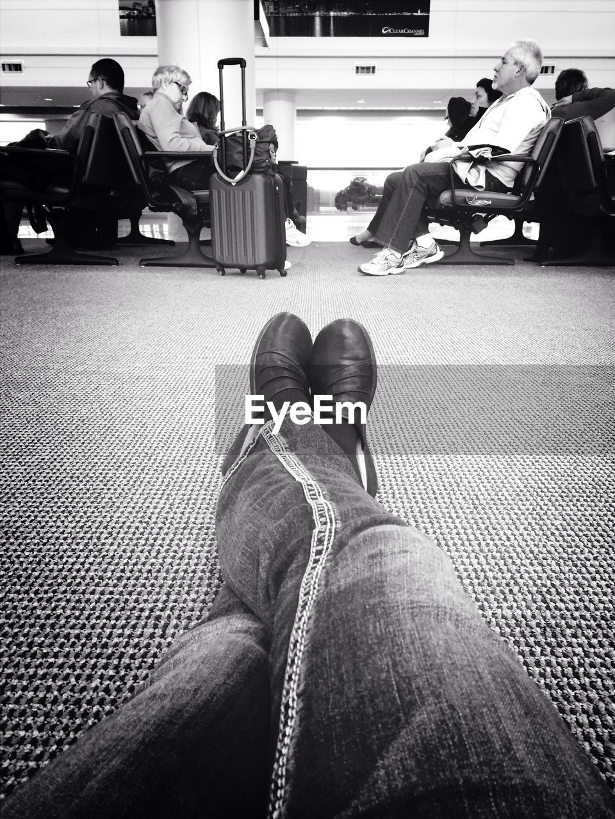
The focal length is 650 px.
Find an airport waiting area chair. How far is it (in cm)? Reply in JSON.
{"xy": [166, 194], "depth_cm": 359.7}
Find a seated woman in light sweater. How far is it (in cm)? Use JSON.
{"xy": [189, 139], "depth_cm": 356.6}
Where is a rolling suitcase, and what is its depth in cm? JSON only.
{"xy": [245, 206], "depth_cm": 330.6}
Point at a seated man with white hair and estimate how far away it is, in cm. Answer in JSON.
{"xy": [435, 174], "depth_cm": 353.4}
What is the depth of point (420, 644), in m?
1.008
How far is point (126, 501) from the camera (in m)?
1.423
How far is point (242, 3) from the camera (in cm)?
480.2
